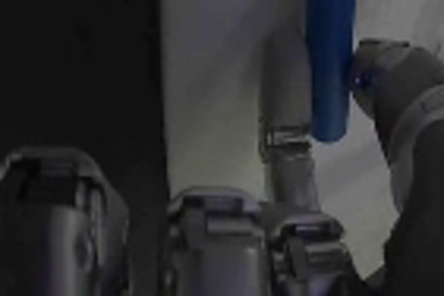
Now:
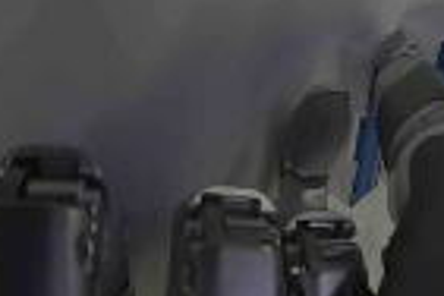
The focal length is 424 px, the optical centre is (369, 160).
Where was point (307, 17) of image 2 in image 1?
out of view
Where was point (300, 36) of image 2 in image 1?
out of view
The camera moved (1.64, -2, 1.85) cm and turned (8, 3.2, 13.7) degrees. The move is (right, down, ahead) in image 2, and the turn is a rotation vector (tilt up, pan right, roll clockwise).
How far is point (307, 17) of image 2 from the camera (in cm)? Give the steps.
In image 1: out of view, so can't triangulate
Depth by eye: about 12.6 cm
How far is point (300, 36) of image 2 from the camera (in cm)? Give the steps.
In image 1: out of view, so can't triangulate
Depth by eye: about 12.7 cm
